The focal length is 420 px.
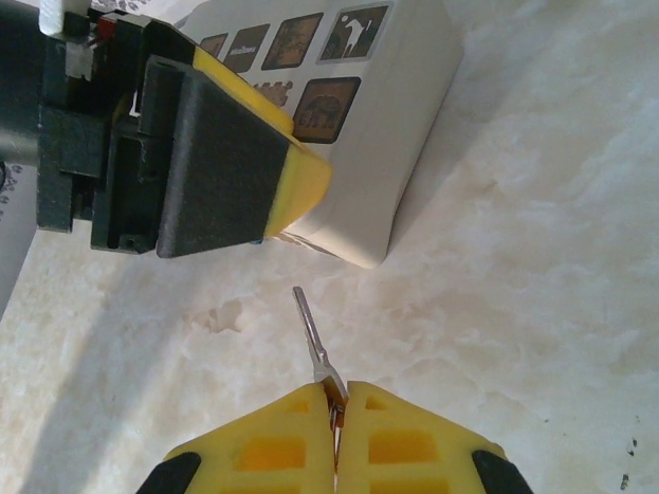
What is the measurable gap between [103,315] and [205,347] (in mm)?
188

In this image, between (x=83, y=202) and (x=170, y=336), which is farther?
(x=170, y=336)

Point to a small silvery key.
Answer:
(309, 334)

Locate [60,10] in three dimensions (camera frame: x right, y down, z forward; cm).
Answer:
(-8.0, -7.1, 12.3)

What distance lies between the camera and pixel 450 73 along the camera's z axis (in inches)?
11.01

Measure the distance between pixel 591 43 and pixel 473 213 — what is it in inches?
4.66

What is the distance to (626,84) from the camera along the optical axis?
0.220m

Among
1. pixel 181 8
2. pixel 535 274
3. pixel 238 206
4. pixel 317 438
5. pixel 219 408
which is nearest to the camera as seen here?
pixel 317 438

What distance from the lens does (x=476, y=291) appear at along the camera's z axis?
22.8 centimetres

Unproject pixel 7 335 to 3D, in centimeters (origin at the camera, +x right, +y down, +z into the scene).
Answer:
(-46.6, 12.9, 59.4)

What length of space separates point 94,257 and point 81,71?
0.458m

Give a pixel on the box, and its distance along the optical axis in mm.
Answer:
(402,130), 248 mm

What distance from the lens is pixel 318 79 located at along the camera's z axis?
0.764 ft

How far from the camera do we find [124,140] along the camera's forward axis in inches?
4.94

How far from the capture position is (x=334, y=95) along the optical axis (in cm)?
22.1

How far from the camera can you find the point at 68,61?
0.118 m

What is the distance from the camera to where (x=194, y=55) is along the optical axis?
197 millimetres

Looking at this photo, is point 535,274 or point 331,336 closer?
point 535,274

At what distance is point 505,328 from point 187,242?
6.41 inches
